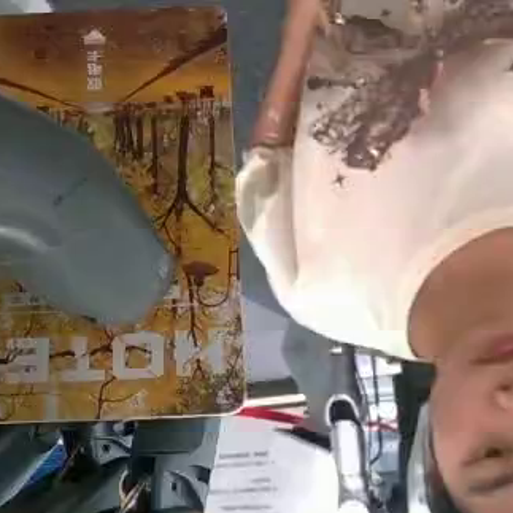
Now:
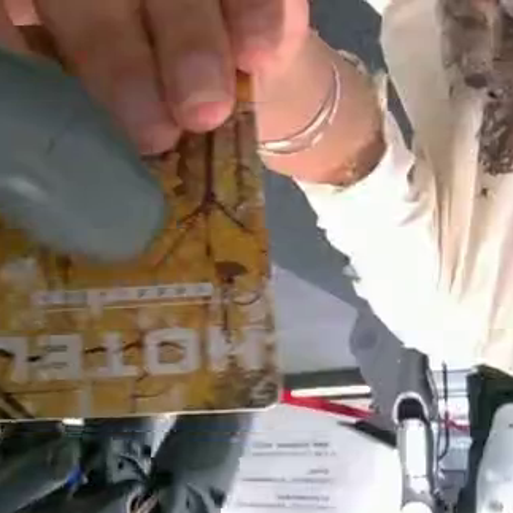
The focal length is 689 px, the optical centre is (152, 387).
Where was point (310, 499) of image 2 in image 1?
[254, 508]
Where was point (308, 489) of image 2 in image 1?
[252, 499]
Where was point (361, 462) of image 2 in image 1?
[300, 469]
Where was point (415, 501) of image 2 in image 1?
[351, 499]
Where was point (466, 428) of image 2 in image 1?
[396, 429]
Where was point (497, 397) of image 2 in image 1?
[420, 395]
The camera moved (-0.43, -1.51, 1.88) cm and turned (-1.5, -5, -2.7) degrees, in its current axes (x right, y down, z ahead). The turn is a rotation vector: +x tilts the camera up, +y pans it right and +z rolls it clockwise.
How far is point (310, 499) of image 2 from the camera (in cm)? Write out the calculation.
Match in image 1: (254, 508)
Lens distortion: small
With the camera's turn undone = (254, 508) rotated by (1.5, 5, 2.7) degrees = (310, 497)
Disparity in y = 497 - 499 = -2 px, too small to triangulate
Depth by eye: about 725.8 cm
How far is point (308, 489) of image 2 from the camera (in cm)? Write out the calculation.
Match in image 1: (252, 499)
Lens distortion: small
With the camera's turn undone = (252, 499) rotated by (1.5, 5, 2.7) degrees = (309, 488)
Disparity in x = 309 - 308 = 1 px, too small to triangulate
Depth by eye: about 727.6 cm
